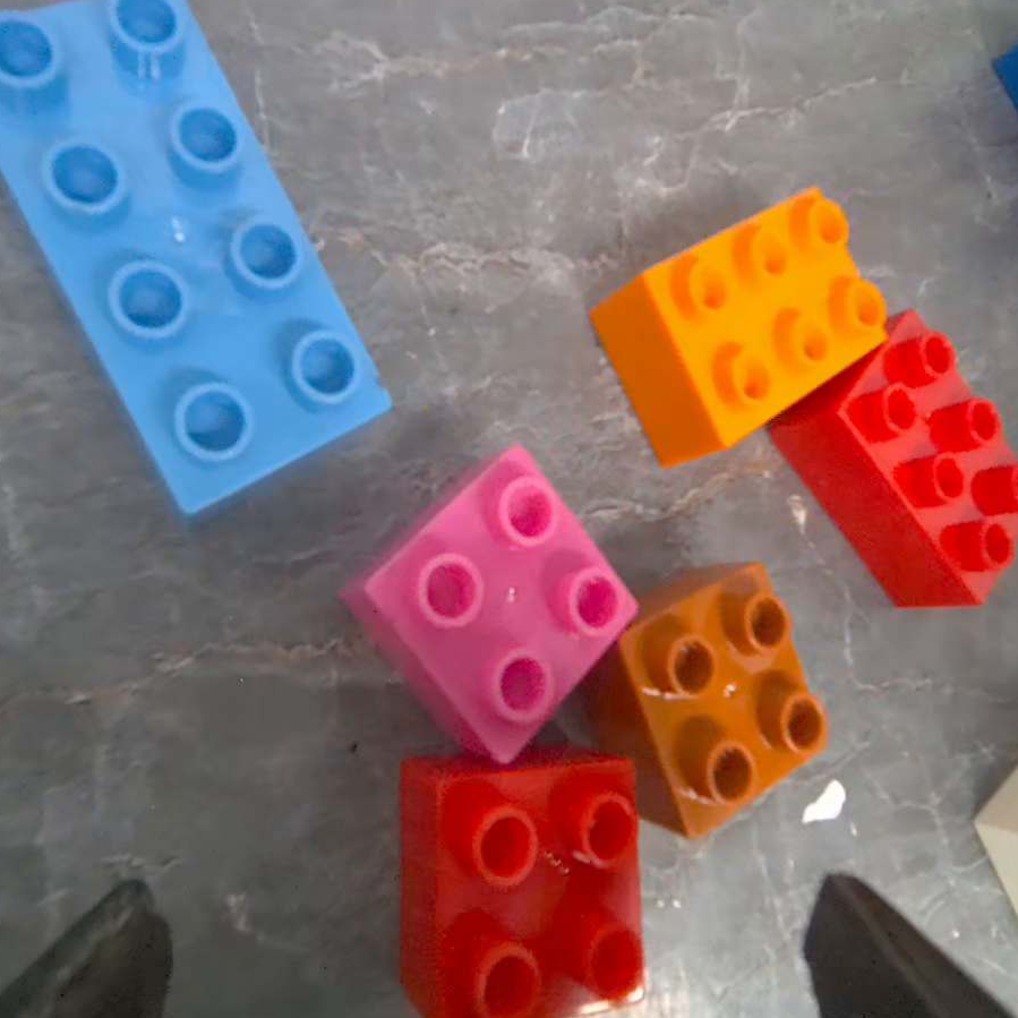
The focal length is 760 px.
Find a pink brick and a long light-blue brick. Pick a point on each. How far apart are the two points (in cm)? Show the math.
Pink brick: at (492, 602), depth ≈ 11.0 cm
Long light-blue brick: at (159, 248), depth ≈ 9.9 cm
Offset across the image ≈ 6.3 cm
Depth offset = 11.0 - 9.9 = 1.1 cm
Distance = sqrt(offset across the image^2 + depth offset^2) = sqrt(6.3^2 + 1.1^2) = 6.4 cm
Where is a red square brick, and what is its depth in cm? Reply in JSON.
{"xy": [521, 890], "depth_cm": 10.4}
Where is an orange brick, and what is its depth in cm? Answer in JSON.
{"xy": [743, 326], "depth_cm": 13.4}
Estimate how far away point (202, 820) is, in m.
0.108
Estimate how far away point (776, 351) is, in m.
0.136
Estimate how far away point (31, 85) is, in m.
0.092
